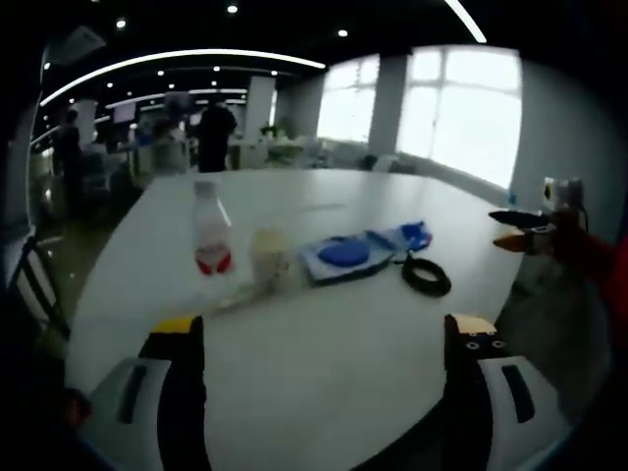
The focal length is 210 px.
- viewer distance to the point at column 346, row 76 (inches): 134.1
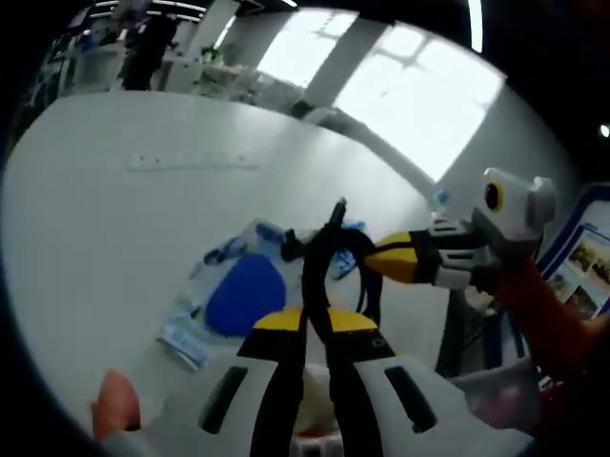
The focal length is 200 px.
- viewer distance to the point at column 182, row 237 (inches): 8.5
